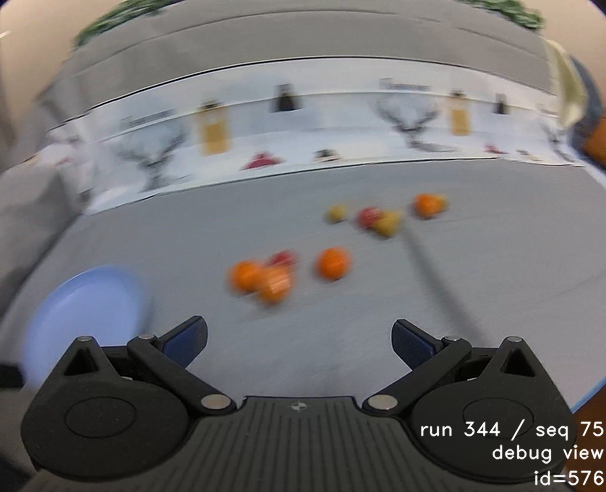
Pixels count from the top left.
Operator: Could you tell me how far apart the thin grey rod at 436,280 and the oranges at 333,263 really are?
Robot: About 5.3 inches.
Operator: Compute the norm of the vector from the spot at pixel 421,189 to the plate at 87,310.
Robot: About 24.0 inches.
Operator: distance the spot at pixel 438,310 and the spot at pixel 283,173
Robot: About 17.1 inches.
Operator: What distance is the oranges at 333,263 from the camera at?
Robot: About 13.2 inches.
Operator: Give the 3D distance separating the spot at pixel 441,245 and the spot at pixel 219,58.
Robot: About 22.9 inches.
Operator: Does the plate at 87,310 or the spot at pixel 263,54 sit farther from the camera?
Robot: The spot at pixel 263,54.
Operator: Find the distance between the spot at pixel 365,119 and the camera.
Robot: About 23.5 inches.
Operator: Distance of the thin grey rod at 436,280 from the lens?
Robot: About 12.9 inches.
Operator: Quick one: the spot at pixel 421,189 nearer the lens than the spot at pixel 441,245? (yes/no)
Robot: No.
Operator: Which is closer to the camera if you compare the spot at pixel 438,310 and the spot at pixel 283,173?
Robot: The spot at pixel 438,310.
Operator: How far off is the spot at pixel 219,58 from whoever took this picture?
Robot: About 19.5 inches.
